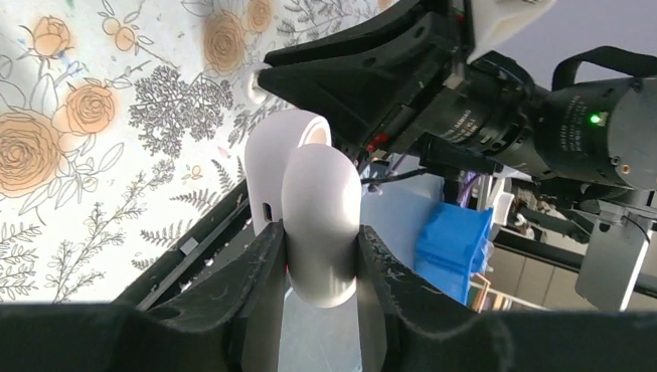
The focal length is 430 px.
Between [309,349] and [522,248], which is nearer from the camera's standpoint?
[309,349]

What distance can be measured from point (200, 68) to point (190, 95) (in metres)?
0.02

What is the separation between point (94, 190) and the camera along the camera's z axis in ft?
0.79

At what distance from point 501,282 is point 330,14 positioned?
453.9 cm

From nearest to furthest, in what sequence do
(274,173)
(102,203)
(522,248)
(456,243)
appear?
(274,173)
(102,203)
(456,243)
(522,248)

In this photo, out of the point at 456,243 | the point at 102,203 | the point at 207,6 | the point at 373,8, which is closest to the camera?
the point at 102,203

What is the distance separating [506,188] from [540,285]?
336.7 cm

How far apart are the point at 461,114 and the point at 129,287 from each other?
0.24m

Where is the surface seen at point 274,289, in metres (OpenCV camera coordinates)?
(-0.013, 0.025, 0.106)

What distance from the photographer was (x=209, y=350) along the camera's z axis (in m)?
0.05

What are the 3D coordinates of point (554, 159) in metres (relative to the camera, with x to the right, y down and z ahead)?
(0.129, -0.015, 0.246)

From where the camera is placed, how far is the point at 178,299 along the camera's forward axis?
0.274ft

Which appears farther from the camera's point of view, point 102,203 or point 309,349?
point 309,349

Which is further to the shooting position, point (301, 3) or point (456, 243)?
point (456, 243)

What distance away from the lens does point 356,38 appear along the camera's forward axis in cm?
26.3

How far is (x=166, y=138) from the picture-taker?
0.28 m

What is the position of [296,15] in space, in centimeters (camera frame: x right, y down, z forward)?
(-2.7, -14.2, 35.6)

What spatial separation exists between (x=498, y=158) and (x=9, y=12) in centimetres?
27.4

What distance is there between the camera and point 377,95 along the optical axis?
258 mm

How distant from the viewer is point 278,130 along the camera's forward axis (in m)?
0.13

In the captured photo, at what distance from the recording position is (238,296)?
0.08m

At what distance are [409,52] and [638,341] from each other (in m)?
0.21

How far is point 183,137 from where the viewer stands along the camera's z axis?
11.30 inches
